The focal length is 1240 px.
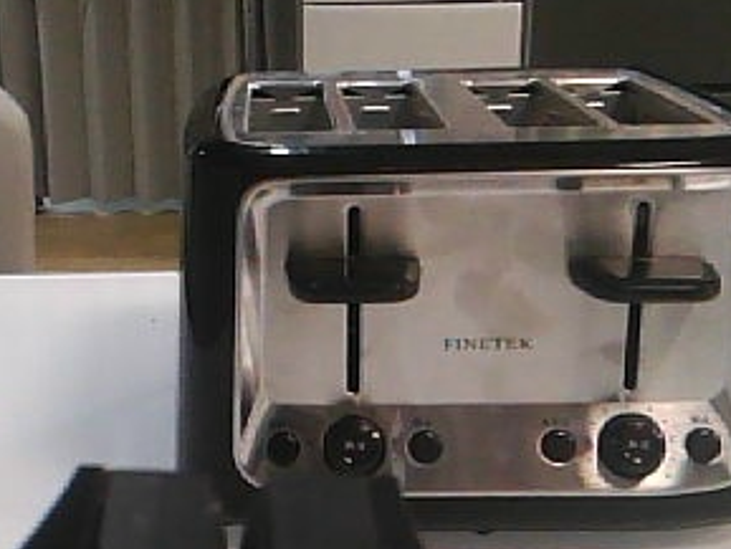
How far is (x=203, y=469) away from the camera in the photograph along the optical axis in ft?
1.75

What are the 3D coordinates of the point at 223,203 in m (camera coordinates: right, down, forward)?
(-0.057, -0.029, 0.500)

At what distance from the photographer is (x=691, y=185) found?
1.669 ft

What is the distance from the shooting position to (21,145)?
5.329ft

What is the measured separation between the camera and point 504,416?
1.745 ft

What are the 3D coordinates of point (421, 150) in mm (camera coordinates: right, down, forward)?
(22, -50, 502)

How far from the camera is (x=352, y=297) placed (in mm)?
497

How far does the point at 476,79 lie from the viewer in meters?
0.69

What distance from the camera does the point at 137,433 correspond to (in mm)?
647

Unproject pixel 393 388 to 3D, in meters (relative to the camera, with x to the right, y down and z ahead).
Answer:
(0.012, 0.048, 0.528)

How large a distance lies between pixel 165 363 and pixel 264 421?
23.7 cm

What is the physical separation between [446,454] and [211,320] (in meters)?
0.11

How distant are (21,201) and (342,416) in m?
1.21

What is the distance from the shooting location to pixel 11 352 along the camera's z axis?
0.76 meters

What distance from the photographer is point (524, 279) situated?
51.6 cm

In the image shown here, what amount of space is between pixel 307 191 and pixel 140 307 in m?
0.38
